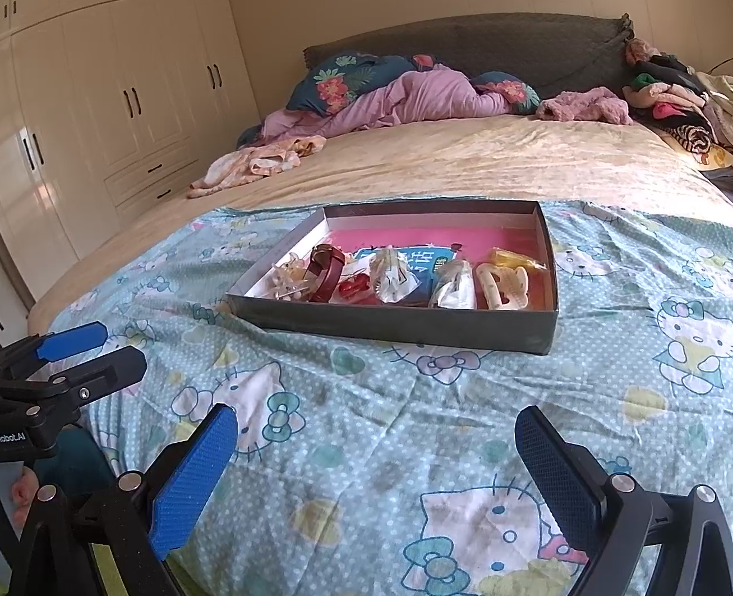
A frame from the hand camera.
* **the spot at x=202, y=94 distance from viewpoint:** 84.7 inches
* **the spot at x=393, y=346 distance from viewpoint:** 10.8 inches
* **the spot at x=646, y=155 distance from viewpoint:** 24.9 inches
